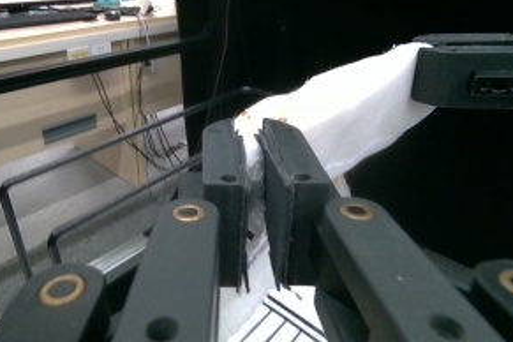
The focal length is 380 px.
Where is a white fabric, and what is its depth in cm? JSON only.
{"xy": [351, 108], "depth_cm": 13.0}
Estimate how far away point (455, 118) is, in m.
1.010
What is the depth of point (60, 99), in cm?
137.8
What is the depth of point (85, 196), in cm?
167.9
